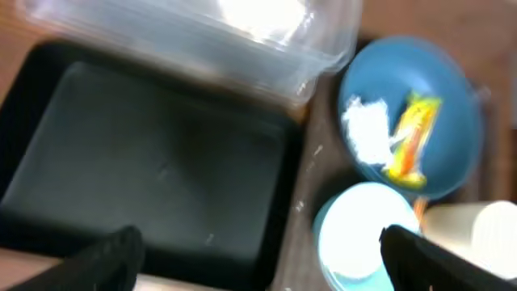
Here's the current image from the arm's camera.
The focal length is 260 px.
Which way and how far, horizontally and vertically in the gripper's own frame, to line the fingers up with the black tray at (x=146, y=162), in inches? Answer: Left by 4.7 inches and down by 2.5 inches
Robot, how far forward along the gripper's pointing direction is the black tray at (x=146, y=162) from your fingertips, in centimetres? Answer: About 16.6 centimetres
